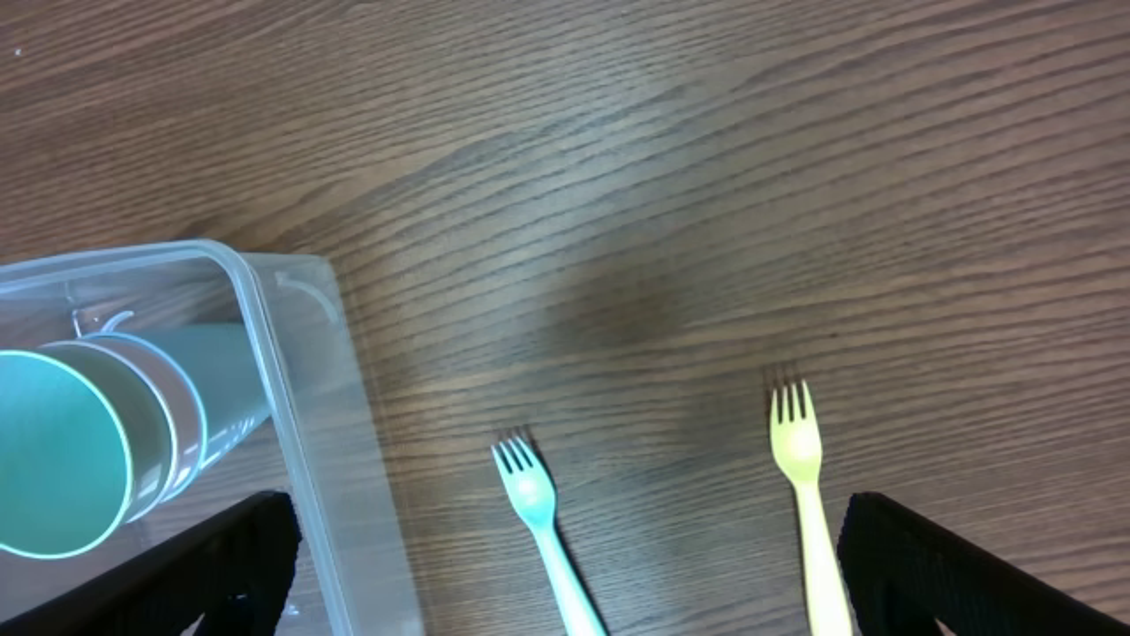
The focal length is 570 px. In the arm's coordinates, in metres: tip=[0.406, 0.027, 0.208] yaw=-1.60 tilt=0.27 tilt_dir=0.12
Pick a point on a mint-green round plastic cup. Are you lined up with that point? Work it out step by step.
Mint-green round plastic cup: pixel (64, 447)
Where the gripper would land: (578, 318)
Offset right in the picture ≈ -0.189 m
Offset up in the picture ≈ -0.034 m
Picture right, in the arm's axes = (cos(yaw), sin(yaw)) = (cos(-1.60), sin(-1.60)) = (-0.029, -1.000)
Picture up, in the arm's axes = (-sin(yaw), cos(yaw)) = (1.000, -0.029)
Move = offset right × picture right + offset up × picture up = -0.189 × (-0.029, -1.000) + (-0.034) × (1.000, -0.029) = (-0.029, 0.190) m
New position = tip + move = (0.406, 0.027) + (-0.029, 0.190) = (0.377, 0.217) m
Length of the move = √((-0.029)² + 0.190²) = 0.192 m
Lined up (within 0.02 m)? 0.192 ≥ 0.02, so no
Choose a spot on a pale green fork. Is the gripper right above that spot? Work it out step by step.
Pale green fork: pixel (795, 431)
Where the gripper would land: (578, 318)
Offset right in the picture ≈ 0.115 m
Offset up in the picture ≈ -0.058 m
Picture right, in the arm's axes = (cos(yaw), sin(yaw)) = (cos(-1.60), sin(-1.60)) = (-0.029, -1.000)
Picture up, in the arm's axes = (-sin(yaw), cos(yaw)) = (1.000, -0.029)
Move = offset right × picture right + offset up × picture up = 0.115 × (-0.029, -1.000) + (-0.058) × (1.000, -0.029) = (-0.061, -0.113) m
New position = tip + move = (0.406, 0.027) + (-0.061, -0.113) = (0.345, -0.086) m
Length of the move = √((-0.061)² + (-0.113)²) = 0.128 m
Lined up (within 0.02 m)? 0.128 ≥ 0.02, so no
